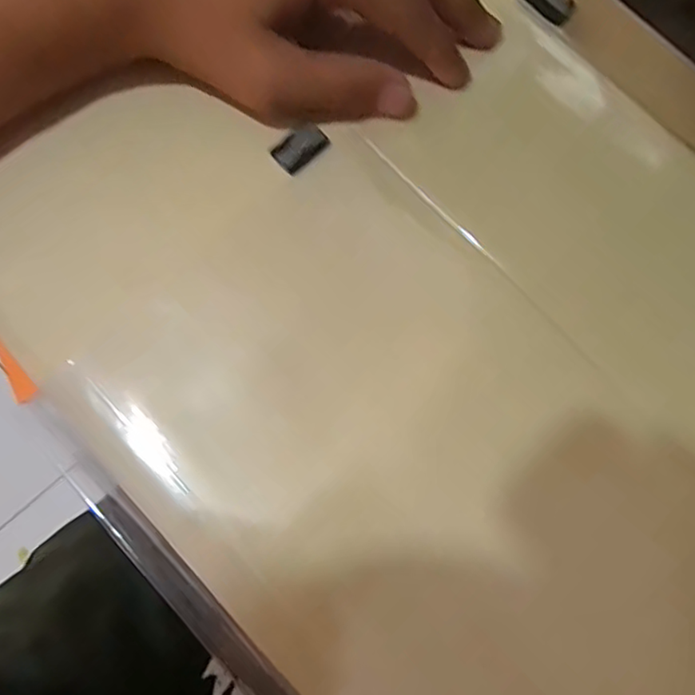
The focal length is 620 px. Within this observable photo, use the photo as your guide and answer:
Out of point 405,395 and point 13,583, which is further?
point 13,583

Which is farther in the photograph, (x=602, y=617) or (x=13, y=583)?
(x=13, y=583)

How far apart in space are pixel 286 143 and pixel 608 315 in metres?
0.162

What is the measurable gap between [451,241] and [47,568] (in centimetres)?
39.8

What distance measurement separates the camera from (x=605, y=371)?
0.284 m

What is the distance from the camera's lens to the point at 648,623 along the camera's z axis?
0.252 m

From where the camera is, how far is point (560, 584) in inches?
10.77

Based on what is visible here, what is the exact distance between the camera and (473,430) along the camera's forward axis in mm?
302

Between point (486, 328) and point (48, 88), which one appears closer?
point (48, 88)

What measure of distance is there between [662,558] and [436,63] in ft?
0.740

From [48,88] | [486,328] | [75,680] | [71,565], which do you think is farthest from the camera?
[71,565]

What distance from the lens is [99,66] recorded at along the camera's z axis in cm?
24.3

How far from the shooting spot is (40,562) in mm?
479

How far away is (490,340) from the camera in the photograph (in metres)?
0.298

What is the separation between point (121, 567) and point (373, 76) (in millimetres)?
384

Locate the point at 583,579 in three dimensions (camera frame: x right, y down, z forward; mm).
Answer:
(102, 100, 269)

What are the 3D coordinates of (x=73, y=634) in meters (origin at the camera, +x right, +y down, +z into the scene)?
(-0.194, 0.204, 0.436)

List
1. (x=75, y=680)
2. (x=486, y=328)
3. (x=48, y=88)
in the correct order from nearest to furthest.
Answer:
(x=48, y=88) < (x=486, y=328) < (x=75, y=680)

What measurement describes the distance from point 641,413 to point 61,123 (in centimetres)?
27.8

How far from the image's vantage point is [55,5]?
223 millimetres

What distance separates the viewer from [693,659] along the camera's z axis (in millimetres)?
240

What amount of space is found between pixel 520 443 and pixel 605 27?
195 millimetres

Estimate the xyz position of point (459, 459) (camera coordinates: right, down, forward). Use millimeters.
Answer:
(55, 55, 305)
